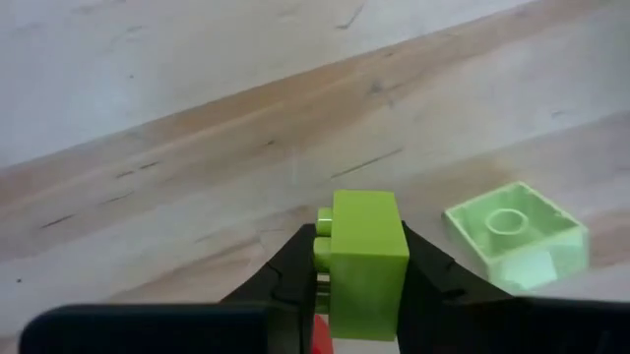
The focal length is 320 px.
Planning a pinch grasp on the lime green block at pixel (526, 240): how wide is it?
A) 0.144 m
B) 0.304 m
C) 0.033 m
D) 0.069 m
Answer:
C
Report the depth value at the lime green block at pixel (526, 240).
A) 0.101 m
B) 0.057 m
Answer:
A
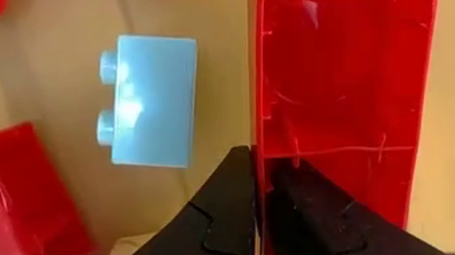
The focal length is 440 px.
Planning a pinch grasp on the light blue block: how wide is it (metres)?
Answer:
0.019 m.
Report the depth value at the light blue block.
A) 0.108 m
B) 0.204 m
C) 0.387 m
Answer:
A
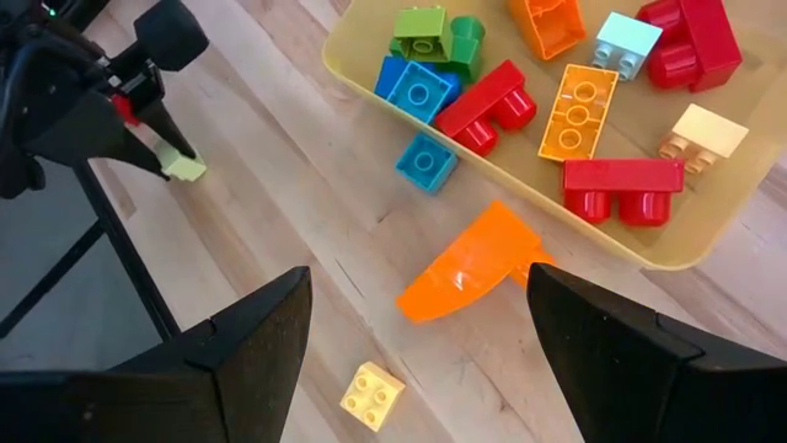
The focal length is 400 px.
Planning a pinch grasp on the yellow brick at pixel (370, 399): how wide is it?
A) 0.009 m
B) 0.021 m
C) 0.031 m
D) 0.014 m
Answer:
C
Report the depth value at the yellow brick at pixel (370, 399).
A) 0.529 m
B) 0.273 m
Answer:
B
